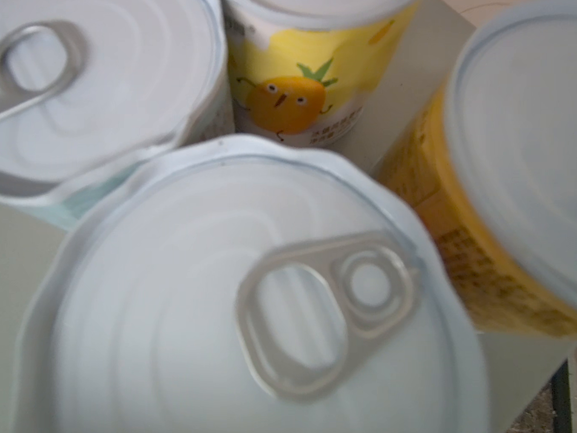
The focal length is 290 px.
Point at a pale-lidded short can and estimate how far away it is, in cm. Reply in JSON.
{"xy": [525, 166], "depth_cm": 5.7}
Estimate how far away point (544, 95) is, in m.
0.06
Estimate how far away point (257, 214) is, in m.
0.05
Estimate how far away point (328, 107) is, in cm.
9.9
